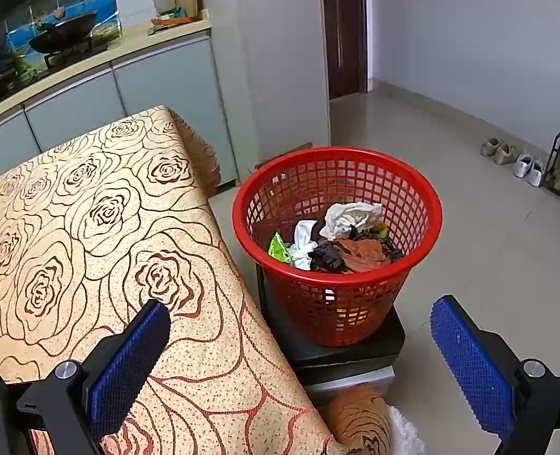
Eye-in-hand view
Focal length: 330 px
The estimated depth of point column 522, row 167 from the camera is 1293 millimeters.
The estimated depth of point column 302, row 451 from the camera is 151 millimeters.
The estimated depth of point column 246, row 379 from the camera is 187 millimeters.
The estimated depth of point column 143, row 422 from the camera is 168 millimeters.
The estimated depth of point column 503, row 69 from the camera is 1334 millimeters.
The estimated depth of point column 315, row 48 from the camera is 1003 millimeters.
